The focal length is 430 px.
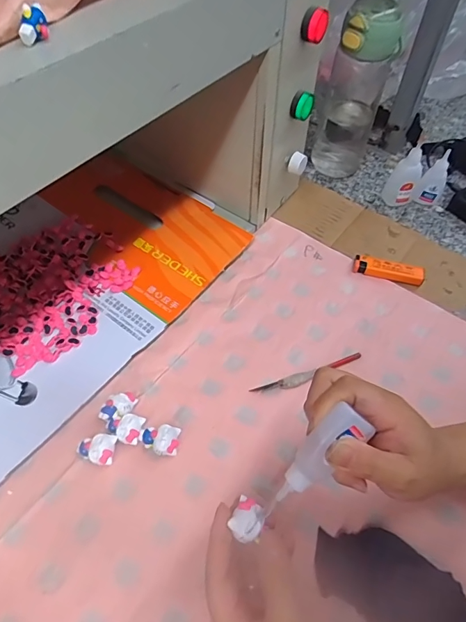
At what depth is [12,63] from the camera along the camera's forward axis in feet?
0.76

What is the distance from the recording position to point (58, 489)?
36.3 centimetres

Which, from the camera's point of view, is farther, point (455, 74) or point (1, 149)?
point (455, 74)

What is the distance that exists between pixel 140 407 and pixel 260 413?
11.5cm

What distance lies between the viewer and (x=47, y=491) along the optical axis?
0.36 meters

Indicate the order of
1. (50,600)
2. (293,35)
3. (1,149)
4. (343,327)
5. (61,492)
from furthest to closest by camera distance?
(343,327), (293,35), (61,492), (50,600), (1,149)

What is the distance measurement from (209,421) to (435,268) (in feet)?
1.08

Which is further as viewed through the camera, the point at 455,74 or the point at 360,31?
the point at 455,74

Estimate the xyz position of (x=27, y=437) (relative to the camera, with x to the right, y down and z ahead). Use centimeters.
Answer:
(-18.2, 11.2, 38.3)

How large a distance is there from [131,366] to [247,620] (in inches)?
9.77

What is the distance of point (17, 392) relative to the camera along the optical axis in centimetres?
40.6

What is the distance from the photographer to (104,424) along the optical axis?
1.291 ft

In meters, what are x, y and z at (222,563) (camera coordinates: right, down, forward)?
(-0.007, 0.163, 0.280)

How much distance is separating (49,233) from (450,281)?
0.48 metres

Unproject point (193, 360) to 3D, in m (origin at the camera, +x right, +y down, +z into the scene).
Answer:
(-0.040, 0.050, 0.444)

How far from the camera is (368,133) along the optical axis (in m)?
0.70

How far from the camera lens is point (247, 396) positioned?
1.396 ft

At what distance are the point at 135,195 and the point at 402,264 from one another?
13.57 inches

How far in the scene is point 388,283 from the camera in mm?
508

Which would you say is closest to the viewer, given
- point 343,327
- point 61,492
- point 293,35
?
point 61,492

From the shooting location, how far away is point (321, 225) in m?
0.57

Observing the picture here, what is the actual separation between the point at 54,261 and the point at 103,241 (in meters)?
0.06

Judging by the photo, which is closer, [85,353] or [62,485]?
[62,485]
